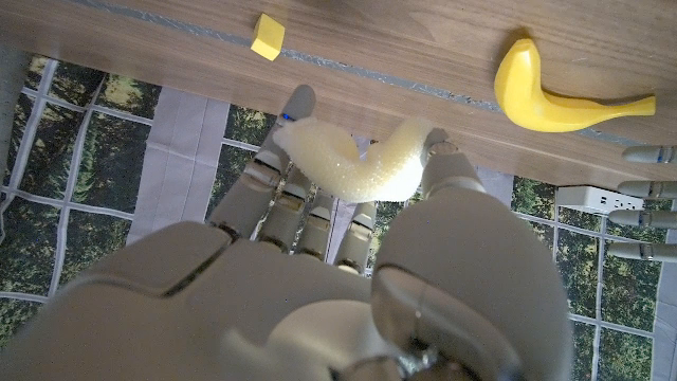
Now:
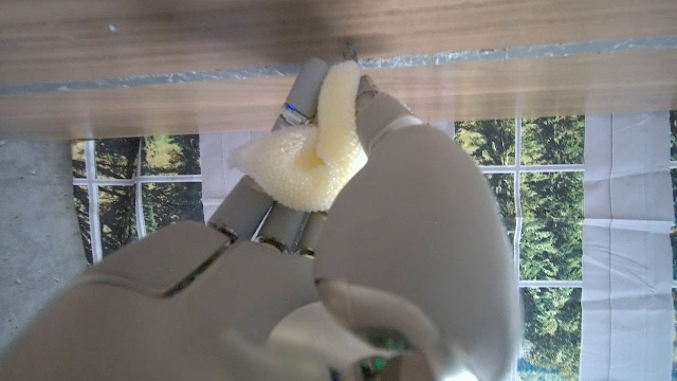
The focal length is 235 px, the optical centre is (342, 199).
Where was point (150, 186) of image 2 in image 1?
[101, 116]
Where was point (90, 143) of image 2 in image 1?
[53, 62]
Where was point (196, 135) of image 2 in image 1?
[159, 87]
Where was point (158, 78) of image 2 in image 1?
[133, 12]
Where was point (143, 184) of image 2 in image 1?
[94, 112]
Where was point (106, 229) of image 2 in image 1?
[39, 143]
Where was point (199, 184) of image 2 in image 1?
[148, 127]
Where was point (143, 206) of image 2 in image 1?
[87, 131]
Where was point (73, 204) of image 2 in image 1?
[13, 111]
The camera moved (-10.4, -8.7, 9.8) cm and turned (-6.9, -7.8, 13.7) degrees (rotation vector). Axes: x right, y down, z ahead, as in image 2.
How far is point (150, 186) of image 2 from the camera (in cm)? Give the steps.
In image 1: (101, 116)
Lens distortion: small, but non-square pixels can throw off triangulation
Depth ~ 46.8 cm
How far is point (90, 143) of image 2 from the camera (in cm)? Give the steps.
In image 1: (53, 62)
Lens distortion: small, but non-square pixels can throw off triangulation
Depth ~ 47.4 cm
